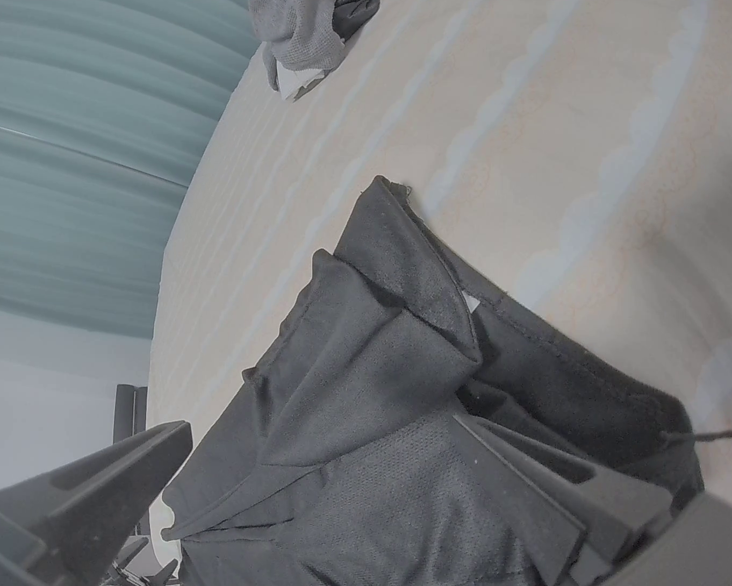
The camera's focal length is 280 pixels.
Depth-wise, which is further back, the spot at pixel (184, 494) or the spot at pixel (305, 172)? spot at pixel (184, 494)
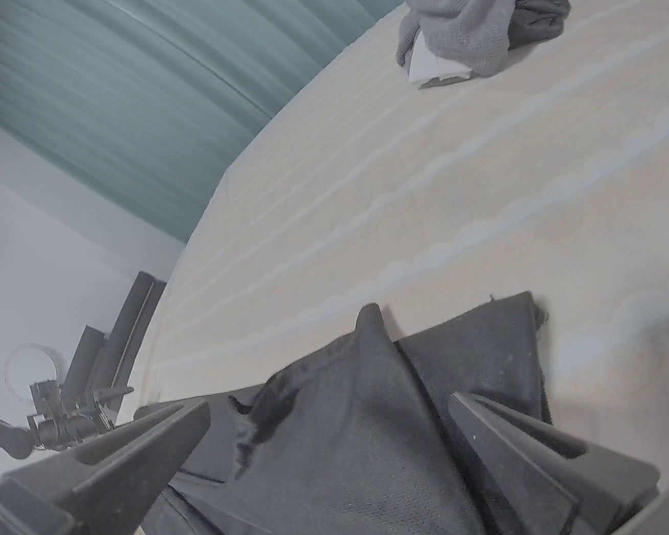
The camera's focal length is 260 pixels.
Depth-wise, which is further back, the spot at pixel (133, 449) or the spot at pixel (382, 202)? spot at pixel (382, 202)
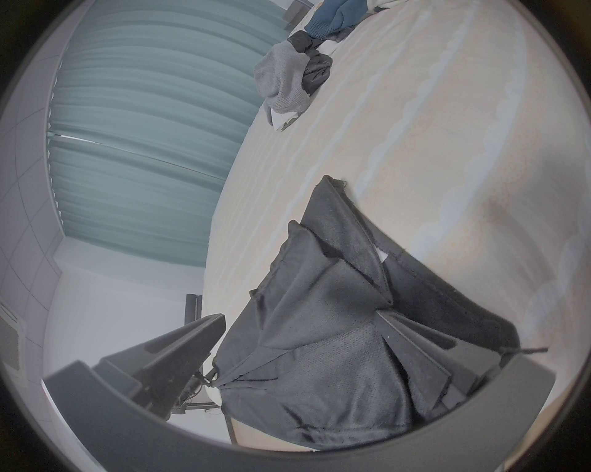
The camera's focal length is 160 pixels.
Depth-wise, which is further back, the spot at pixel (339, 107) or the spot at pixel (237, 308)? spot at pixel (237, 308)
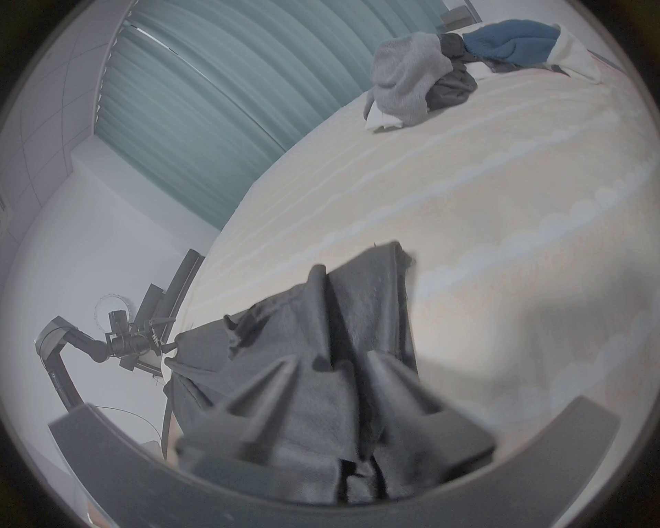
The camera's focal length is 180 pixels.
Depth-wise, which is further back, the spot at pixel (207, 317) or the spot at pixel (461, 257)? spot at pixel (207, 317)
